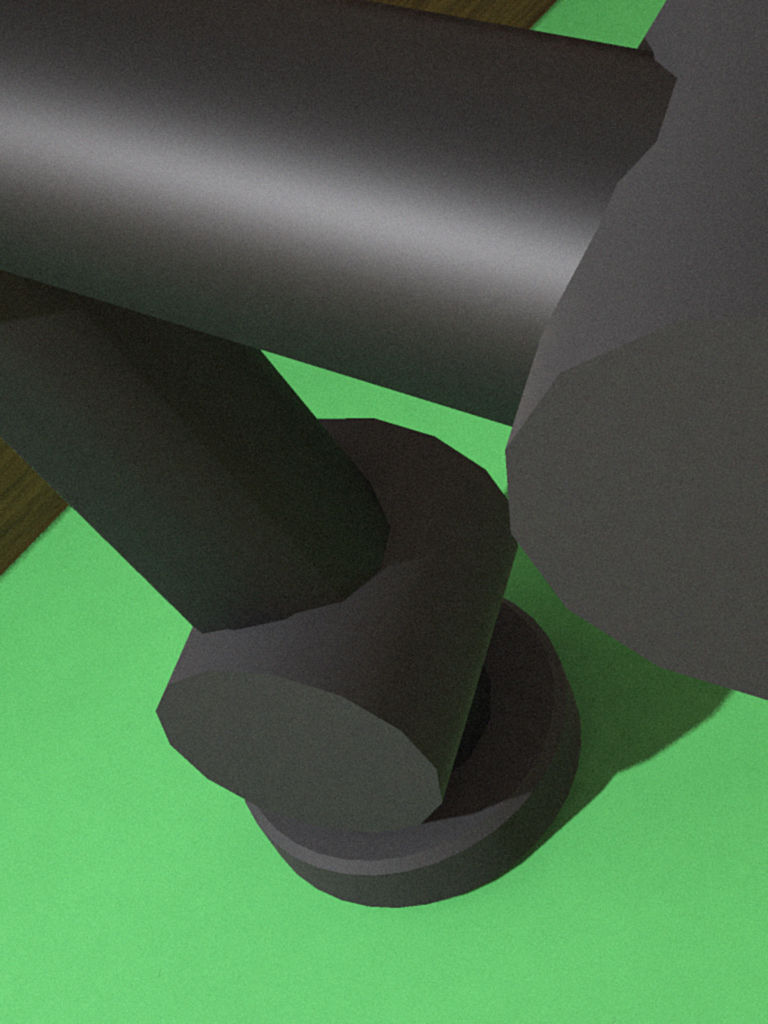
The spot at [151, 699] lies at roughly 716 millimetres from the camera.
The spot at [271, 369] is more remote from the camera than the spot at [447, 351] by 205 millimetres.
Relative to the camera, the spot at [70, 560] is deeper than the spot at [72, 145] by 462 millimetres.
From the lens, the spot at [200, 286] is about 335 millimetres away.
Measured from the camera, the spot at [639, 593] is 293 millimetres away.
